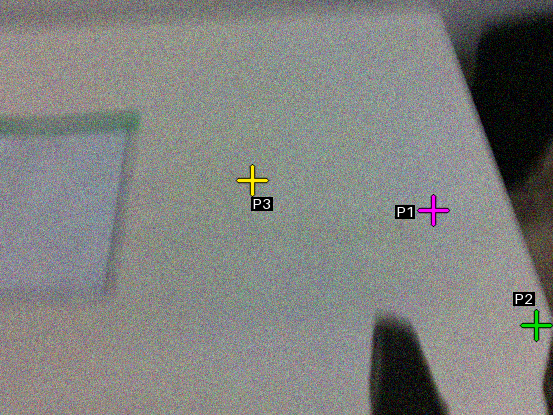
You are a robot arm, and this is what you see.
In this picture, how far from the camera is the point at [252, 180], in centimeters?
58.5

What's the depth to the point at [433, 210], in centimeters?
55.8

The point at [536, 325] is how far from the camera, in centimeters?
48.6

